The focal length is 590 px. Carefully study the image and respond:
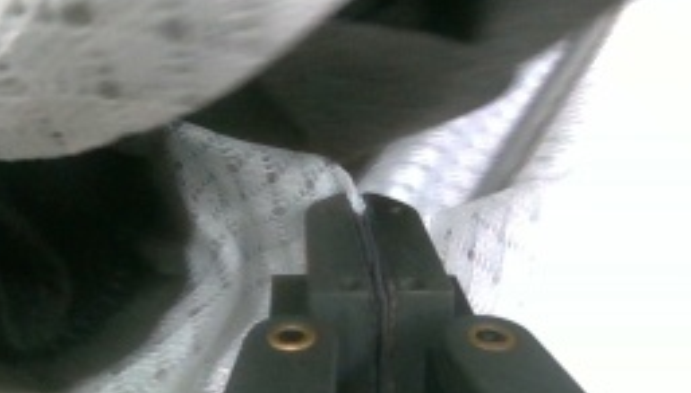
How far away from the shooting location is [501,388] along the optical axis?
63 millimetres

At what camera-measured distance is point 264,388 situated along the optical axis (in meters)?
0.062

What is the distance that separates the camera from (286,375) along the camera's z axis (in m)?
0.064

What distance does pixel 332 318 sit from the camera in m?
0.079

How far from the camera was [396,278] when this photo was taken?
0.082 meters

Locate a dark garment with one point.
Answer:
(20, 270)

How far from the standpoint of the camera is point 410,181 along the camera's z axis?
16.2 cm

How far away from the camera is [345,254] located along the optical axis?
8.9cm

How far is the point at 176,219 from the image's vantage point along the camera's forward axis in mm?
129
